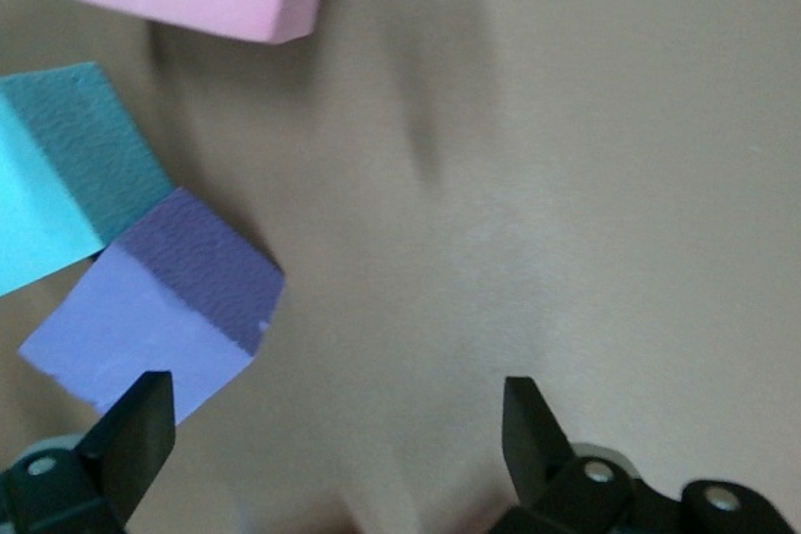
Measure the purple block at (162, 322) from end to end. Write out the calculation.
Actual size ≈ 7.9 cm
Edges: (92, 404), (238, 236)
Apparent size = sqrt((238 - 92)^2 + (404 - 236)^2) = 223 px
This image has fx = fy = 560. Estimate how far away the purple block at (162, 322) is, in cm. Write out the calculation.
Depth = focal length * actual size / apparent size = 560 * 7.9 / 223 = 19.8 cm
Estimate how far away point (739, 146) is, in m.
0.21
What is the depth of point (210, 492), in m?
0.28
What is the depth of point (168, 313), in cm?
18.3
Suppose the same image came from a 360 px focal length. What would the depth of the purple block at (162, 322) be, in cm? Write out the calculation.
Depth = focal length * actual size / apparent size = 360 * 7.9 / 223 = 12.8 cm
